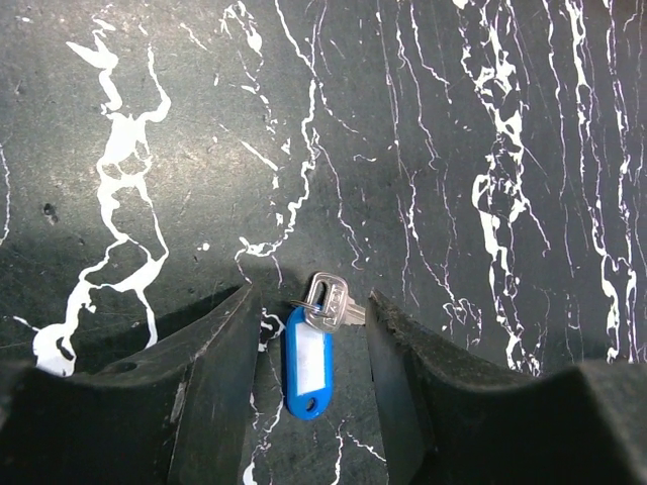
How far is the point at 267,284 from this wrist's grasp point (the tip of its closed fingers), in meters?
0.020

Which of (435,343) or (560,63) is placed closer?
(435,343)

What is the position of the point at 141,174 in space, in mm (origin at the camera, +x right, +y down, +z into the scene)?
(-59, -24, 132)

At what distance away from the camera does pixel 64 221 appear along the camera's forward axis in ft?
0.395

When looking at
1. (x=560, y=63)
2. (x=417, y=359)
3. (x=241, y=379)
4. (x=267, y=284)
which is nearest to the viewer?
(x=417, y=359)

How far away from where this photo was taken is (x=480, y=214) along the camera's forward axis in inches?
8.98

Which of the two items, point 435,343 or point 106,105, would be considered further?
point 106,105

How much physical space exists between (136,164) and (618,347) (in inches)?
15.27

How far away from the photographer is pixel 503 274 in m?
0.241

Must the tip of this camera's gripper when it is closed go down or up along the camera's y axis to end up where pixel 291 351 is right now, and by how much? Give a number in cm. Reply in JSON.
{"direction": "down", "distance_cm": 2.3}

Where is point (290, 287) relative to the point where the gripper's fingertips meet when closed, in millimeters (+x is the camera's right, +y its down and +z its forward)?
(-9, -2, 14)

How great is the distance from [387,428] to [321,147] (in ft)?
0.372

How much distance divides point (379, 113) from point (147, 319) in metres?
0.134

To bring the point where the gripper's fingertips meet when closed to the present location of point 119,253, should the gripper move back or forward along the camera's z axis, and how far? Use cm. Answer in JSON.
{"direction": "back", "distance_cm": 2.0}

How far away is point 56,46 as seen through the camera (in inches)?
4.67

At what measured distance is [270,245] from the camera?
0.158 metres

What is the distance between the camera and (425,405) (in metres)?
0.068

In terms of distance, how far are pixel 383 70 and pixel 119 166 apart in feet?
0.416

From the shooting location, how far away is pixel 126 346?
0.130 meters

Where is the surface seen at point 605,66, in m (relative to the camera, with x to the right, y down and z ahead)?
(0.228, -0.142, 0.310)

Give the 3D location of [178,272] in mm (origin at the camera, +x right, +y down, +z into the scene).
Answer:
(-48, 9, 139)

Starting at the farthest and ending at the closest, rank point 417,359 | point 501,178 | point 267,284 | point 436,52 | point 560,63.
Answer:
point 560,63
point 501,178
point 436,52
point 267,284
point 417,359

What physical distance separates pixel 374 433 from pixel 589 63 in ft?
1.015

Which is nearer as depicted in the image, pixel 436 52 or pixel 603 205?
pixel 436 52

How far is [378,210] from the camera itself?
18.7 centimetres

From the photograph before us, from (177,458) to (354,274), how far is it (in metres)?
0.123

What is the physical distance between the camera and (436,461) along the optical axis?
6.6 cm
